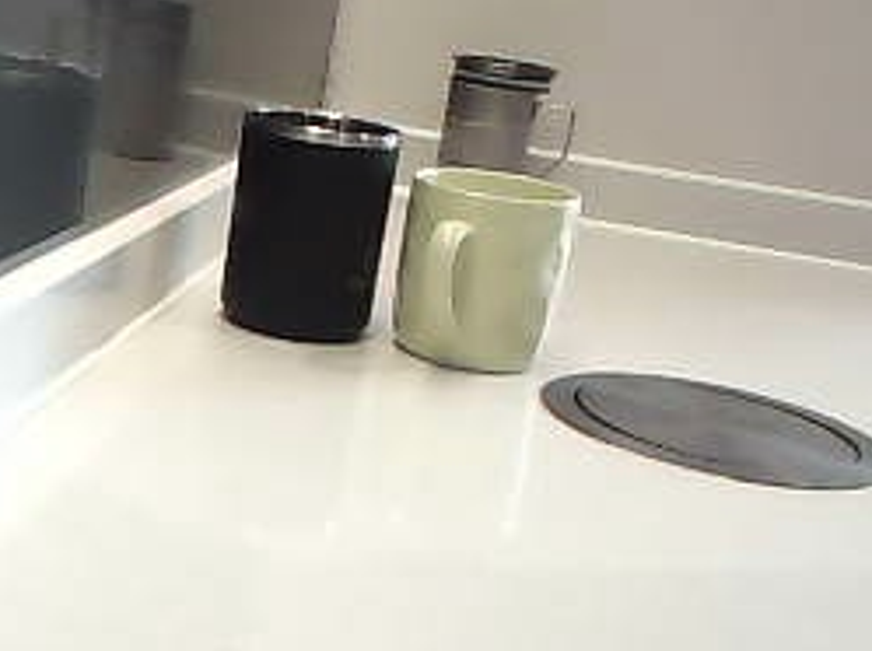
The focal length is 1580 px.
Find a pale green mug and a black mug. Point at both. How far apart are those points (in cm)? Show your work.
Pale green mug: at (488, 232), depth ~ 78.0 cm
Black mug: at (320, 173), depth ~ 79.9 cm
Offset across the image ~ 8.8 cm
Depth offset = 79.9 - 78.0 = 1.9 cm
Straight-line distance = sqrt(offset across the image**2 + depth offset**2) = sqrt(8.8**2 + 1.9**2) = 9.0 cm
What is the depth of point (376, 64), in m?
1.32
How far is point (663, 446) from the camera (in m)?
0.74
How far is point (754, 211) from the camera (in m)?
1.27
